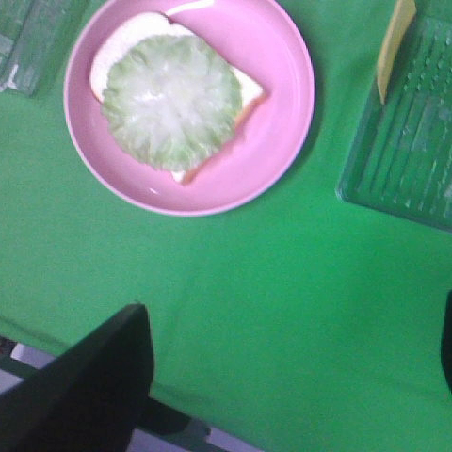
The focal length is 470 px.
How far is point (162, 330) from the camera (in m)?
0.407
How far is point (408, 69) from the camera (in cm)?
41.1
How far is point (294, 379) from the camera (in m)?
0.399
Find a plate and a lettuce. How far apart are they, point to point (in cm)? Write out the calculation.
Plate: pixel (253, 33), depth ~ 41.2 cm
Lettuce: pixel (171, 105), depth ~ 39.2 cm
Offset across the image ~ 9.5 cm
Depth offset = 41.2 - 39.2 = 2.0 cm
Total distance = sqrt(offset across the image**2 + depth offset**2) = sqrt(9.5**2 + 2.0**2) = 9.7 cm
